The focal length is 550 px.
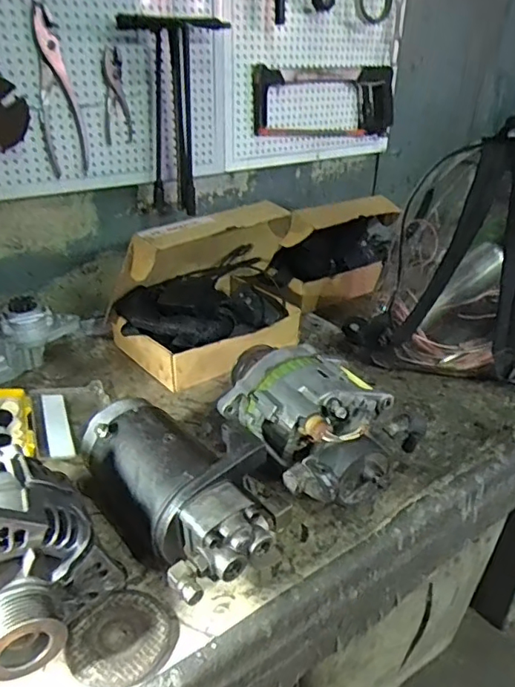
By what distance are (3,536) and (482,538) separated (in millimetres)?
783

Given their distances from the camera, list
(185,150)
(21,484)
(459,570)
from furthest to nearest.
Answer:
(185,150), (459,570), (21,484)

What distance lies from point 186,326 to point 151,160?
37.1cm

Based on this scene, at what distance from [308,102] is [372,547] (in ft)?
3.06

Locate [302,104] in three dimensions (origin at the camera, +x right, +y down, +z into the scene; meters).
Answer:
(0.096, -0.512, 1.173)

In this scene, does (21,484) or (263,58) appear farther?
(263,58)

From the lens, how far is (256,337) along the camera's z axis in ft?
2.98

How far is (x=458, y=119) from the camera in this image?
5.139 feet

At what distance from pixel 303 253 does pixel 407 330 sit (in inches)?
10.88

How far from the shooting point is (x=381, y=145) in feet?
4.53

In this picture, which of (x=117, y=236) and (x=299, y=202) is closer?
(x=117, y=236)

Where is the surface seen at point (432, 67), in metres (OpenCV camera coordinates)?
(0.443, -0.698, 1.388)

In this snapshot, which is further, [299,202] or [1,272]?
[299,202]

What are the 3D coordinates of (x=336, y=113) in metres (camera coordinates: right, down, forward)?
(0.179, -0.523, 1.243)

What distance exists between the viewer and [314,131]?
1.25 m

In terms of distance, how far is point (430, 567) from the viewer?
0.71 m

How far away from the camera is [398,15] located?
3.986 feet

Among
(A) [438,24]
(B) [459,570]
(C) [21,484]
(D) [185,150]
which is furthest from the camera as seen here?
(A) [438,24]

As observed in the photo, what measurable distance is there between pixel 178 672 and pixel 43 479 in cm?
21.2

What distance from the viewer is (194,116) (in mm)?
1030

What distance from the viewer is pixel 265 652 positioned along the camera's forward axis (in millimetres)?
547

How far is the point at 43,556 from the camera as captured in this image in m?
0.45

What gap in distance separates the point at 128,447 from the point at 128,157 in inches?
24.14
